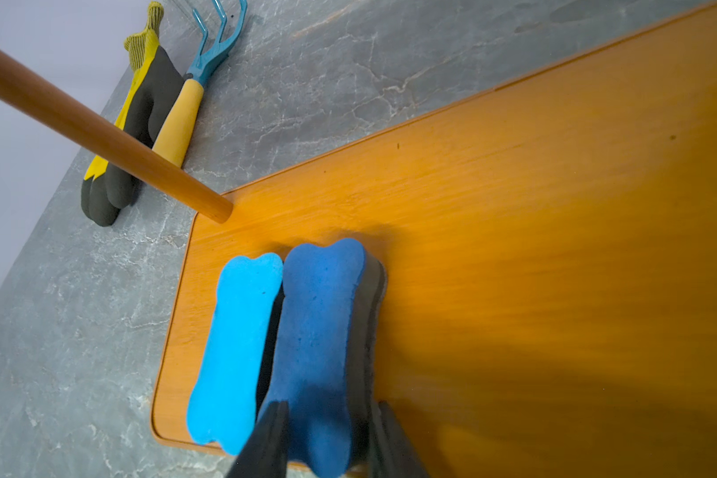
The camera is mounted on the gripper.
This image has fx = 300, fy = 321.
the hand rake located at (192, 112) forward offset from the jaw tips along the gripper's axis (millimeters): 228
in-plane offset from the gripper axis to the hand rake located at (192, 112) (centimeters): left by 12.1 / up by 7.3
